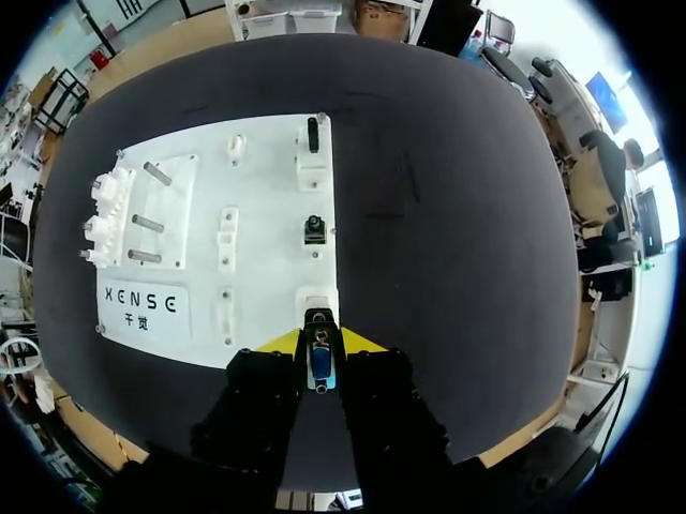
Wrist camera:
The Euclidean distance from the surface at (263, 324) to the USB connector at (319, 362) measures 9.9cm.
Measured point to point, the surface at (345, 243) and the surface at (237, 108) are 20.5cm apart.
In the comparison between the surface at (154, 368) and the USB connector at (319, 362), the closer to the camera is the USB connector at (319, 362).
Seen from the camera, the surface at (194, 324) lies at a depth of 17.4cm.
